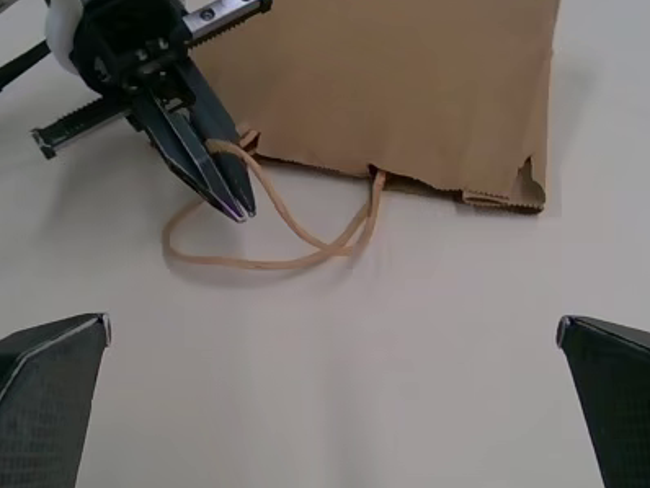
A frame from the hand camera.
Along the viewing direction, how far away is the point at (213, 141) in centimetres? 25.8 centimeters
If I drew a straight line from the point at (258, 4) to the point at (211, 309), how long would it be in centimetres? 12.7 centimeters
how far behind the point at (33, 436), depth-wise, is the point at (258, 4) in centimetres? 19.7 centimeters
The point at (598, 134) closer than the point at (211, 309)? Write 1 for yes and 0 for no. 0
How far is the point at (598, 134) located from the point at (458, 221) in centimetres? 9.5 centimeters
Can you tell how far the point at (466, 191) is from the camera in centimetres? 28.7 centimeters
